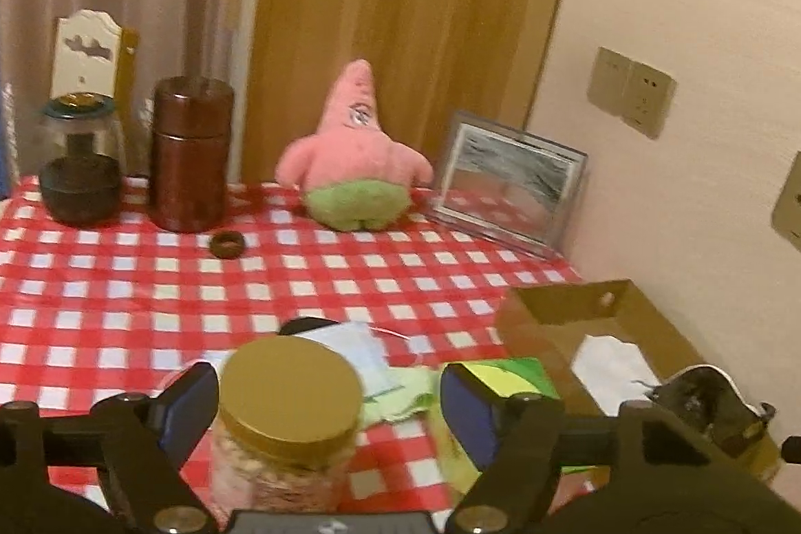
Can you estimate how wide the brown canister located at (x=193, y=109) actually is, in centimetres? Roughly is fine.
I'd say 10 cm.

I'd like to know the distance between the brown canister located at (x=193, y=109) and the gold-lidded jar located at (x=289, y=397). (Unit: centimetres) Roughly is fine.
approx 42 cm

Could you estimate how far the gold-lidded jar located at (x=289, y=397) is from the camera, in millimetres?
Approximately 297 mm.

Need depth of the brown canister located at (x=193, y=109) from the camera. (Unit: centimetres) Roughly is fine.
Looks like 60 cm.

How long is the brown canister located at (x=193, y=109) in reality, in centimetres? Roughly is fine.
It's about 20 cm long.

